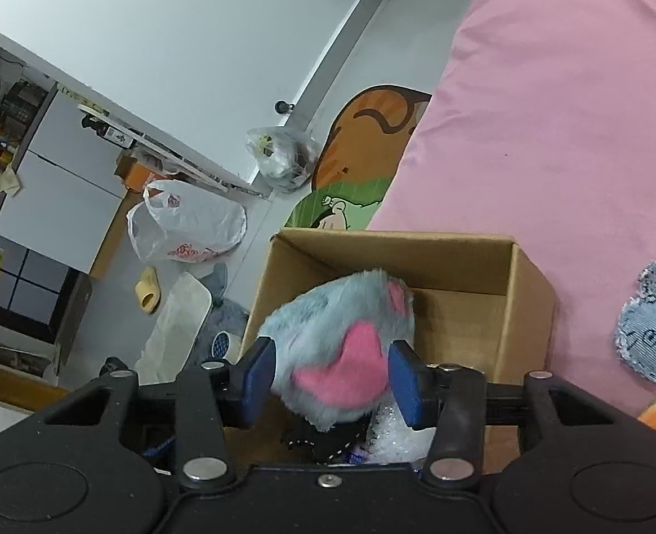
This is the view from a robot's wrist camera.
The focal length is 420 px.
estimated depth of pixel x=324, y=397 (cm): 21
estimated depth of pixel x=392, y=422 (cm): 22
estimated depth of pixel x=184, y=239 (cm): 119
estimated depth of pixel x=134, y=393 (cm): 8
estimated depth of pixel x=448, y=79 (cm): 34
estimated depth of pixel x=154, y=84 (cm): 98
